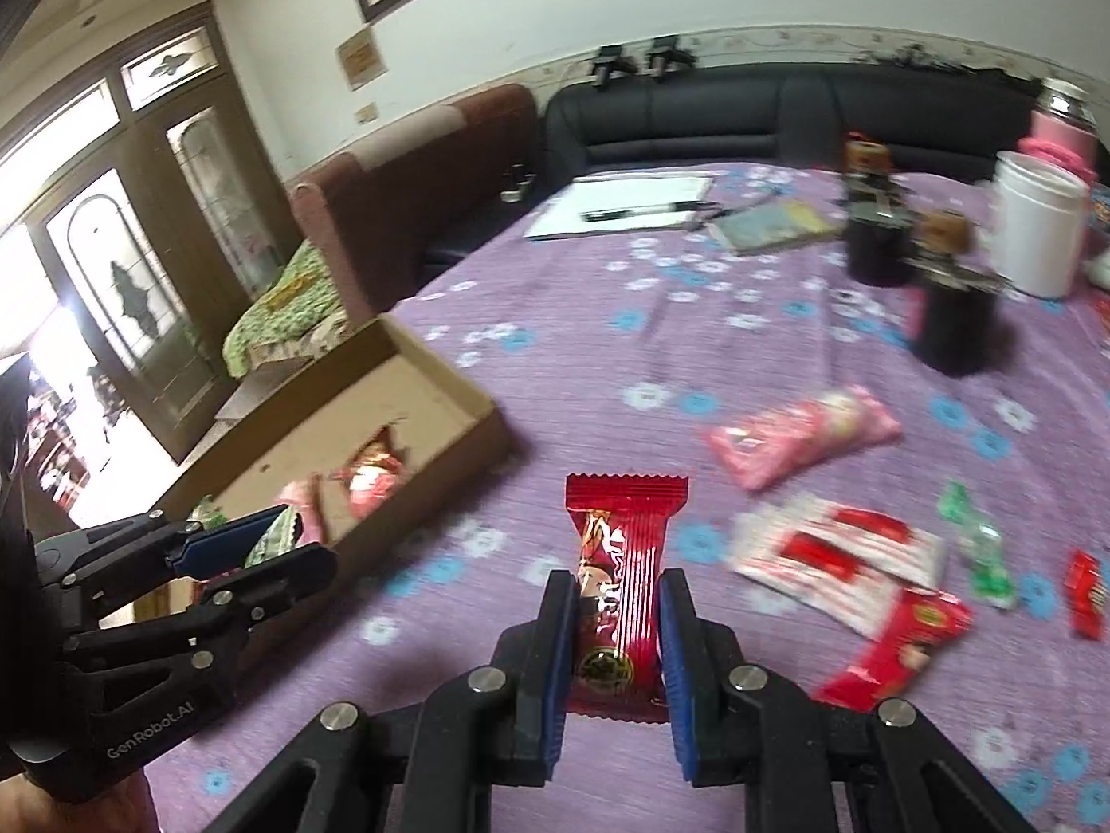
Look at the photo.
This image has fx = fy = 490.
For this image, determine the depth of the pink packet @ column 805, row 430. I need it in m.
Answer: 0.227 meters
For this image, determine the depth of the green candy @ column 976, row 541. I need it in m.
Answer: 0.169 meters
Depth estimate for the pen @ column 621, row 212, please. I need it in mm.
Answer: 508 millimeters
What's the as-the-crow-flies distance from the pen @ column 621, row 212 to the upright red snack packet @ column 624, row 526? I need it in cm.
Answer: 48.1 centimeters
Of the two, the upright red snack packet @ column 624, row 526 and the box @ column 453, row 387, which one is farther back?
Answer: The box
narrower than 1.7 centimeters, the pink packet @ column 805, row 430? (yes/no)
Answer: No
